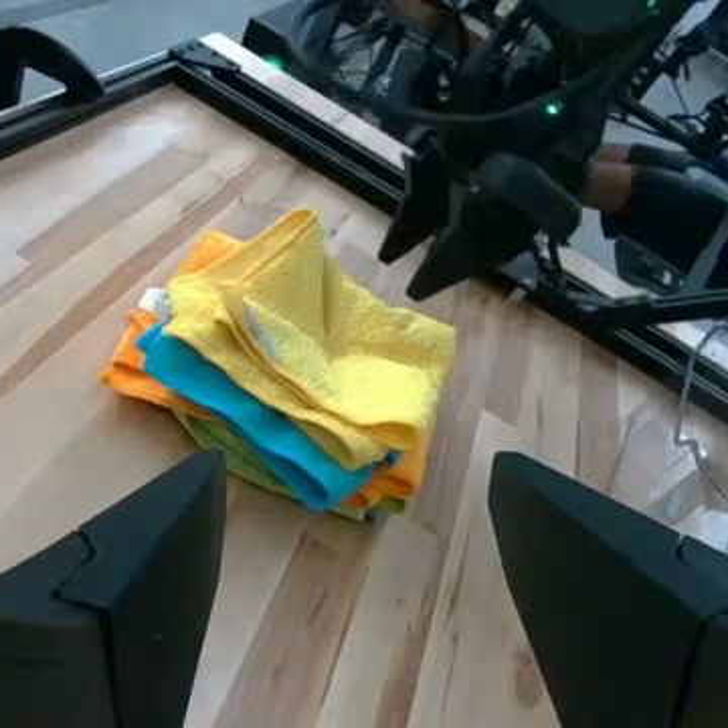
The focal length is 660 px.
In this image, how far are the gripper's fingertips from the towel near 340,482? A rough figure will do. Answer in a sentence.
The towel near 340,482 is 24cm away.
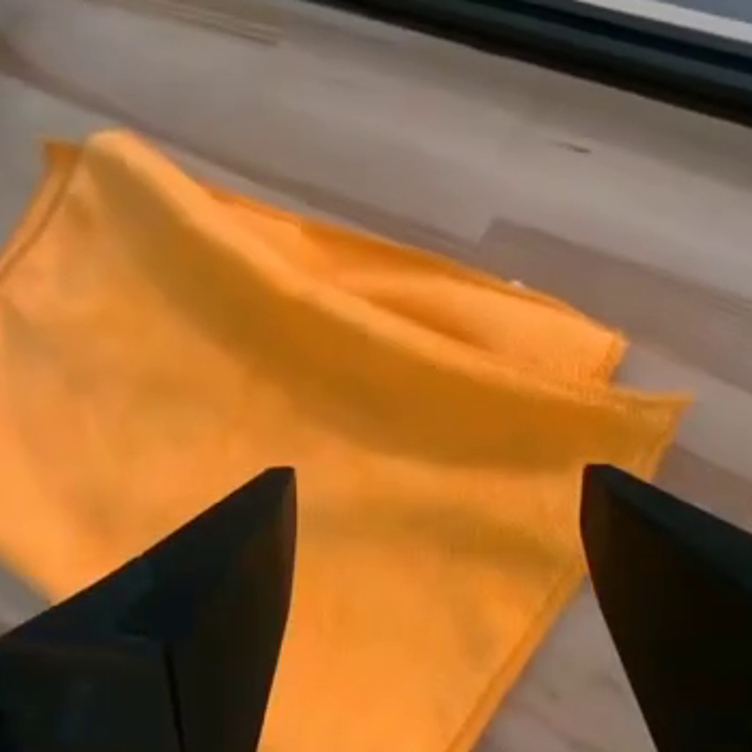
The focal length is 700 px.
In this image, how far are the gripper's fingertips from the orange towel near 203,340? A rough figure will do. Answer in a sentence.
The orange towel near 203,340 is 22cm away.
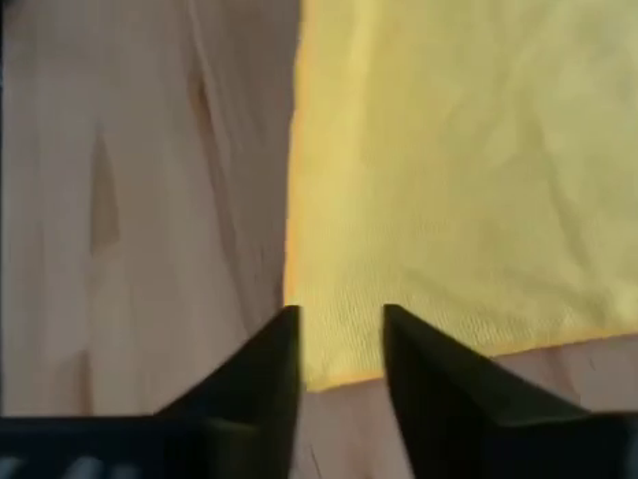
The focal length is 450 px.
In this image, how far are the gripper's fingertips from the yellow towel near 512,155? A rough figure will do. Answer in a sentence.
The yellow towel near 512,155 is 16cm away.
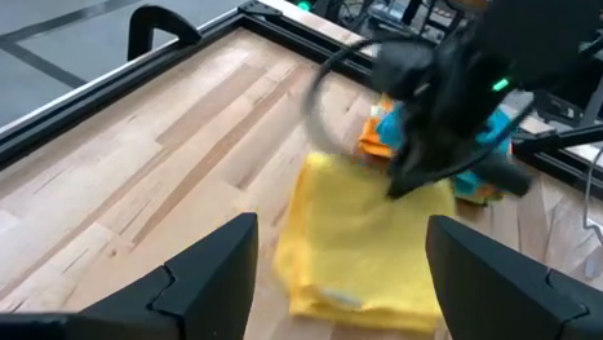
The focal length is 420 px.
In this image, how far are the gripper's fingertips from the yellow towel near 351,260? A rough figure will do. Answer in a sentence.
The yellow towel near 351,260 is 27cm away.
